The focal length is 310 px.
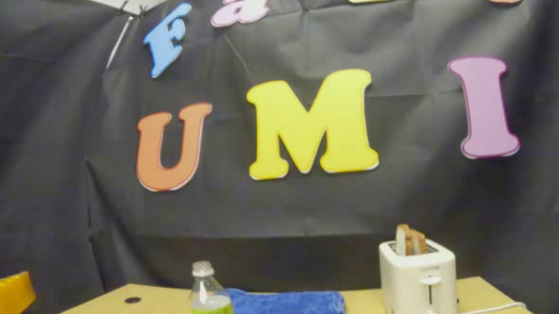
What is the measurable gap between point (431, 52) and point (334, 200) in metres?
0.537

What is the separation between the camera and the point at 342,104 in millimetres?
793

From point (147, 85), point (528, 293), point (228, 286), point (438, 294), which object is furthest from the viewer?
point (147, 85)

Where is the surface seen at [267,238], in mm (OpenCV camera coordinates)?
(-39, 245, 799)

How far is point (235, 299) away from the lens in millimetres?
662

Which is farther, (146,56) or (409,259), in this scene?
(146,56)

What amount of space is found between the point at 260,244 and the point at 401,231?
40.4 cm

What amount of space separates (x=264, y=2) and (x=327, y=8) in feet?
0.888

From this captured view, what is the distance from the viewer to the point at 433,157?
652mm

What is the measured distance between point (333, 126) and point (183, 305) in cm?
68.5

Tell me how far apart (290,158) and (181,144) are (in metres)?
0.415

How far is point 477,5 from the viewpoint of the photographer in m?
0.689

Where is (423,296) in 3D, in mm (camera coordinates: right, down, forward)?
(233, 269, 418)

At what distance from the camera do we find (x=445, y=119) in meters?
0.652

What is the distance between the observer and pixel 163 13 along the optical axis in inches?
50.85

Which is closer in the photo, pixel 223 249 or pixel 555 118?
pixel 555 118

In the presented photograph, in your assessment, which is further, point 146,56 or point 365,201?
point 146,56

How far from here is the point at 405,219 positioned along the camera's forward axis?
66.8cm

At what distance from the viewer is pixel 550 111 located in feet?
1.721

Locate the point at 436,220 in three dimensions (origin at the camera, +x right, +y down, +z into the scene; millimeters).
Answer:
(374, 170, 640)

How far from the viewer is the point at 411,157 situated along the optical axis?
681 millimetres

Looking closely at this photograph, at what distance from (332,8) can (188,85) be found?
580mm

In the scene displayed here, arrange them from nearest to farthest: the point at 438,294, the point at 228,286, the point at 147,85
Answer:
the point at 438,294 → the point at 228,286 → the point at 147,85
